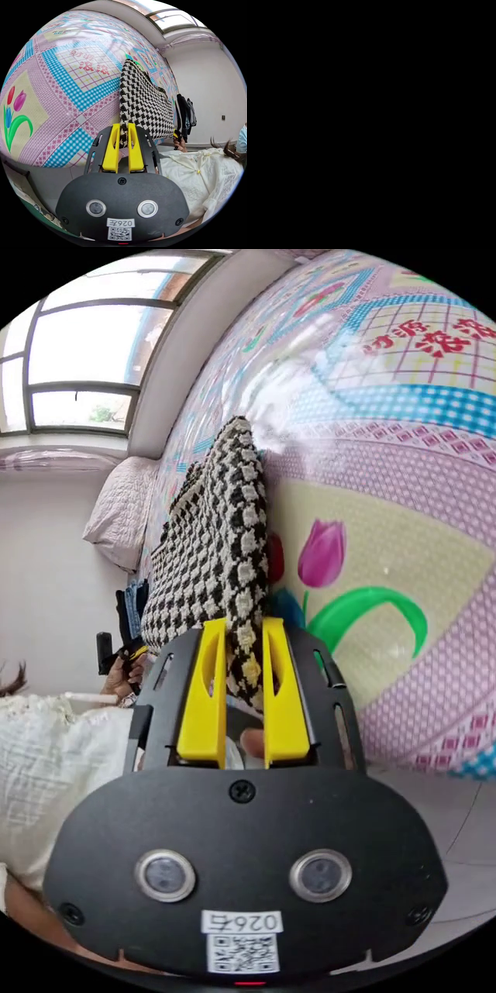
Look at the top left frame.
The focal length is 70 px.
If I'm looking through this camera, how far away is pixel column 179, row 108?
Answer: 33.4 in.
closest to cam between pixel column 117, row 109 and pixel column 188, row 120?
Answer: Pixel column 117, row 109.
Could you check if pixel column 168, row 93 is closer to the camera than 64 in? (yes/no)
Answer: Yes.
